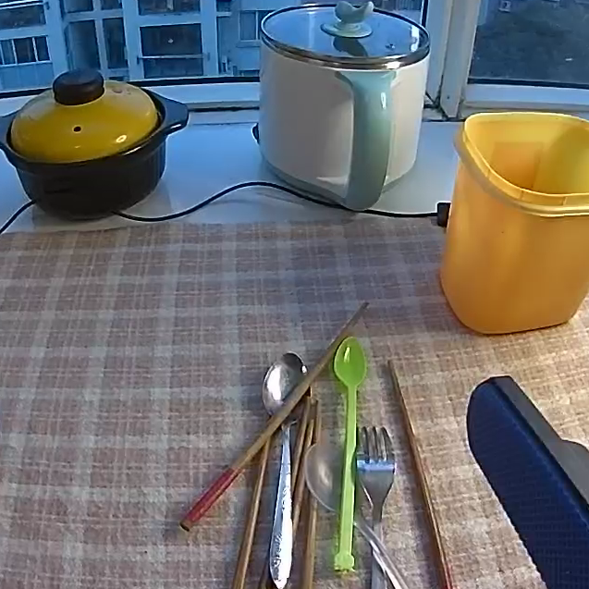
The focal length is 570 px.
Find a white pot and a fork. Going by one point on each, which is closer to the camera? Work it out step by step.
White pot: pixel (344, 71), depth ≈ 46.1 cm
Fork: pixel (374, 447), depth ≈ 33.3 cm
Comparison: 33.3 < 46.1
Closer to the camera: fork
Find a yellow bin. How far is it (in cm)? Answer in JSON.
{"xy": [534, 259], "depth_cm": 34.4}
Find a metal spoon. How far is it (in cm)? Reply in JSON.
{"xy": [288, 372], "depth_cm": 37.7}
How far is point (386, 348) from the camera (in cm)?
40.4
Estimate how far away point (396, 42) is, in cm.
50.0
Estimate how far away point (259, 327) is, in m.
0.425
